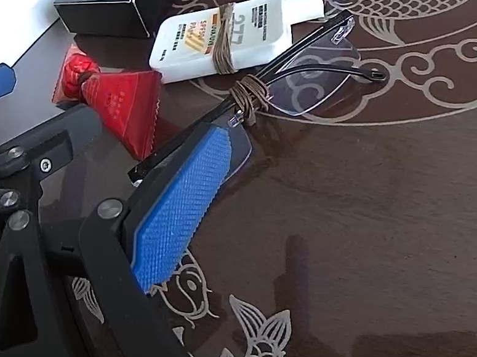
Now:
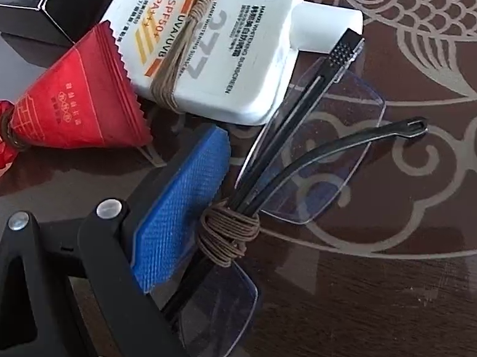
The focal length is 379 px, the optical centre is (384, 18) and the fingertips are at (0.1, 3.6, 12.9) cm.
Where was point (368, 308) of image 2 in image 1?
[330, 155]
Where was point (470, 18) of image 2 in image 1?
[405, 8]
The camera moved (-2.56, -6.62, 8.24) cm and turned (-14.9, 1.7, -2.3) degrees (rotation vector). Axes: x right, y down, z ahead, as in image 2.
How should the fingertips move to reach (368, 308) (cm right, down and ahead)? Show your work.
In image 1: (330, 155)
Lens distortion: too large to triangulate
Estimated depth: about 8.4 cm
Right of the camera: about -0.5 cm
Down from the camera: about 8.3 cm
From the fingertips = (right, down, depth) - fingertips = (-0.5, 8.3, 8.4) - (0.1, 3.6, 12.9) = (-0.6, 4.7, -4.5) cm
Between the fingers? no
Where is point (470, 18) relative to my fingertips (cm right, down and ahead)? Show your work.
In image 1: (405, 8)
Lens distortion: small
Corrected for the turn = (405, 8) rotated by (14.9, -1.7, 2.3) degrees = (397, -93)
Disparity in y = -93 - 18 = -111 px
Pixels from centre = -93 - 18 = -111 px
Depth = (focal length * move down - pixels from centre * move ahead) / disparity = (379 * (-6.62) - (-111) * 8.24) / (-111) = (-2508.98 - (-914.64)) / (-111) = -1594.34 / (-111) = 14.4 cm
Right of the camera = (x - centre x) * depth / focal length = (470 - 384) * 14.4 / 379 = 3.3 cm
Down from the camera = (y - centre y) * depth / focal length = (18 - 18) * 14.4 / 379 = 0.0 cm
From the fingertips = (right, down, depth) - fingertips = (3.3, 0.0, 14.4) - (0.1, 3.6, 12.9) = (3.2, -3.6, 1.5) cm
Between the fingers? no
